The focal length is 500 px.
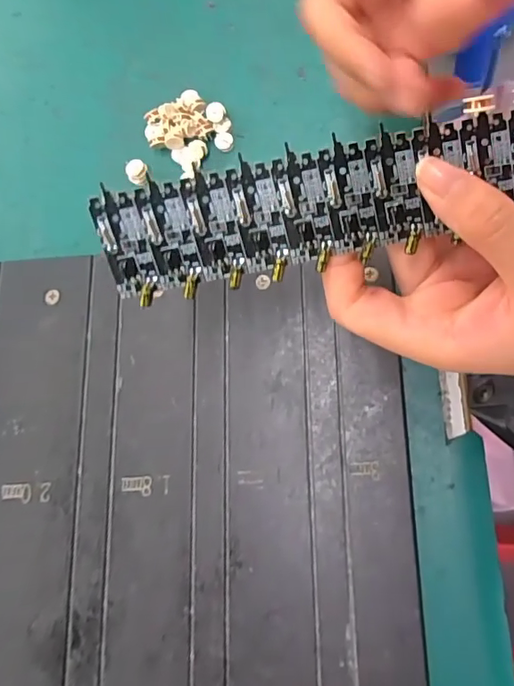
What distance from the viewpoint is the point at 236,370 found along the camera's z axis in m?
0.250

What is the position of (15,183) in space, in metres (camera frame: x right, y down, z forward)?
(-0.131, -0.096, 0.298)

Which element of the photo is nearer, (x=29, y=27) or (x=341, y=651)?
(x=341, y=651)

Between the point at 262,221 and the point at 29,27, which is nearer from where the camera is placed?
the point at 262,221

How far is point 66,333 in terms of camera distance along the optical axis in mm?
271

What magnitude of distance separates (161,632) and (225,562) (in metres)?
0.037

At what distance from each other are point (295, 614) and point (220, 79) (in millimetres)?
268

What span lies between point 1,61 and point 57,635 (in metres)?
0.300

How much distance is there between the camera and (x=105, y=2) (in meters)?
0.290

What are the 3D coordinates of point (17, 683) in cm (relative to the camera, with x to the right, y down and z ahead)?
(-9.2, 13.1, 26.8)

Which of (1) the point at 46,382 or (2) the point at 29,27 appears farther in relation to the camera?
(2) the point at 29,27

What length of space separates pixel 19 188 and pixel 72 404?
0.417 feet

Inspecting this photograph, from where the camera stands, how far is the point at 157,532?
255 millimetres

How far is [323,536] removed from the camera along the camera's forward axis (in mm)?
240

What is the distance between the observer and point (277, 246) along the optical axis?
0.564 ft

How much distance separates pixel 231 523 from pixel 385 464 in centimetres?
7.2

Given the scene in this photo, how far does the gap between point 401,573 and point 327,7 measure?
0.748ft

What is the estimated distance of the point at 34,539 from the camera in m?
0.267

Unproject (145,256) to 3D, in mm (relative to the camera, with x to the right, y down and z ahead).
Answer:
(-36, -34, 182)

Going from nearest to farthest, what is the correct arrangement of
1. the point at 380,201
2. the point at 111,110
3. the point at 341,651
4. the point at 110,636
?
the point at 380,201 < the point at 341,651 < the point at 110,636 < the point at 111,110

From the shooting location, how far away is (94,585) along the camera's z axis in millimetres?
261

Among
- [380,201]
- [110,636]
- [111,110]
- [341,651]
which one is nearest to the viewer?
[380,201]

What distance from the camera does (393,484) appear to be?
0.757ft
